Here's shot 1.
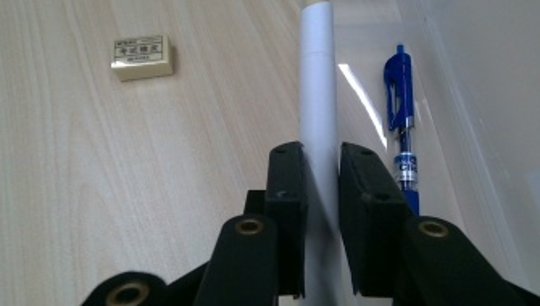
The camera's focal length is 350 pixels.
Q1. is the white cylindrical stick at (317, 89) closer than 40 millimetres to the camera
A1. No.

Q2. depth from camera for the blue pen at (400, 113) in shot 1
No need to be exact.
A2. 191 millimetres.

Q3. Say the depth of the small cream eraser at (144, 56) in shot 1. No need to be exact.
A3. 202 millimetres.

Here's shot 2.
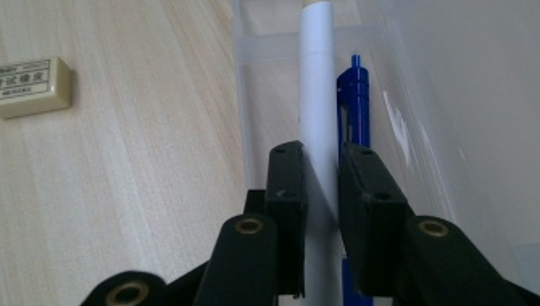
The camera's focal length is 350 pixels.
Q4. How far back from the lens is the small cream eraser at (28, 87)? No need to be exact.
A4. 161 millimetres.

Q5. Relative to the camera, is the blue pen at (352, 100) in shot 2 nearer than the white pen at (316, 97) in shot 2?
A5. No.

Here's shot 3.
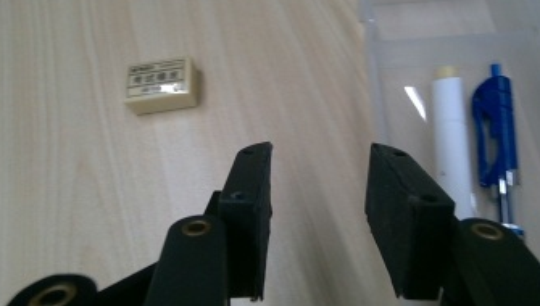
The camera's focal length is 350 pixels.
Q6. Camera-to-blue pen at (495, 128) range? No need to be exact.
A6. 140 millimetres.

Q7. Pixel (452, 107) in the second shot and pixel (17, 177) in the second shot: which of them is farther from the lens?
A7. Pixel (17, 177) in the second shot.

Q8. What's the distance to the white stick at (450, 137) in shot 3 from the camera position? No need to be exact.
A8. 139 millimetres.

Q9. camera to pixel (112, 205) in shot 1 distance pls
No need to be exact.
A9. 182 millimetres.

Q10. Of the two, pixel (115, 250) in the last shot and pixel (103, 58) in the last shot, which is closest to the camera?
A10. Pixel (115, 250) in the last shot.

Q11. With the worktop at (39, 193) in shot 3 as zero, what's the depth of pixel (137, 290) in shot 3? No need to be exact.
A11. -100 millimetres.

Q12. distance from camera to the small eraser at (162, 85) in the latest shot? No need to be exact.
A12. 164 millimetres.

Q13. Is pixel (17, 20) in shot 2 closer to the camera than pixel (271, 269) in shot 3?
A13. No.

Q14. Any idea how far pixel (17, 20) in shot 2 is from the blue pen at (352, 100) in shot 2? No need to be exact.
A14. 182 millimetres.

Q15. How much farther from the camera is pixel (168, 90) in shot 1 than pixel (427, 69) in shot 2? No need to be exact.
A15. 61 millimetres.

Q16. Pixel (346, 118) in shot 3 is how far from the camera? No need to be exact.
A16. 161 millimetres.

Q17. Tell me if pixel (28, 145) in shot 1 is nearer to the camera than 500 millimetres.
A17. Yes.

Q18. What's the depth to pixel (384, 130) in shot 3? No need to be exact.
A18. 156 millimetres.

